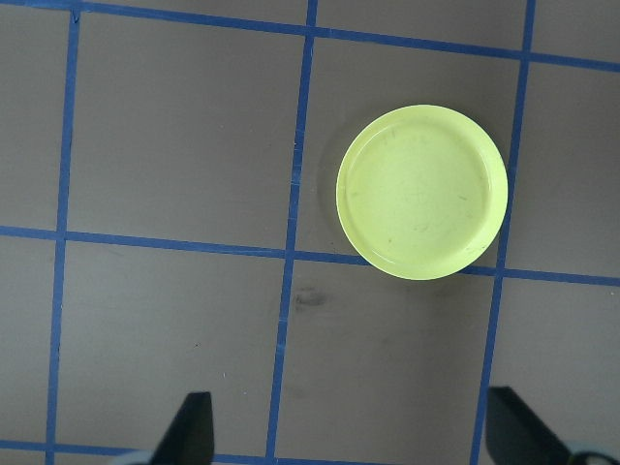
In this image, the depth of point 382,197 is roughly 48.5 centimetres.
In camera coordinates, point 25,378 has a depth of 48.7 centimetres.
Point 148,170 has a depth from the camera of 47.4 centimetres.
